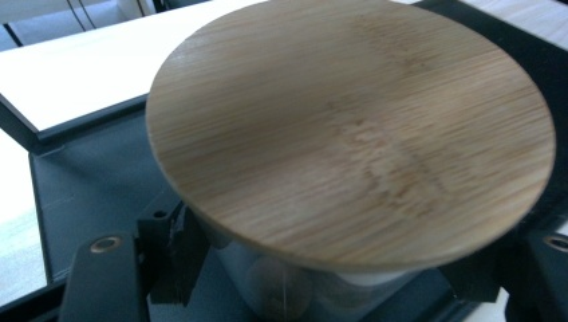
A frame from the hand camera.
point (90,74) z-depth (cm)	23
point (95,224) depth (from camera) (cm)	14
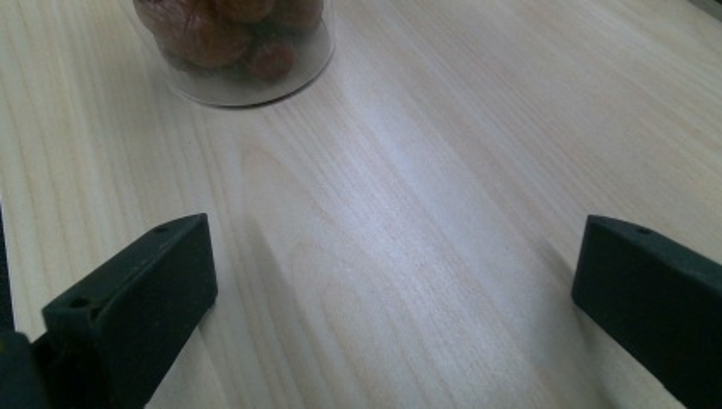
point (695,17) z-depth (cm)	15
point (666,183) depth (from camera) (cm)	11
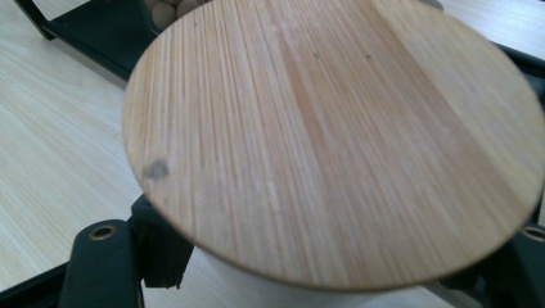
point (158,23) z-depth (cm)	23
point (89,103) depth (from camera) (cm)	21
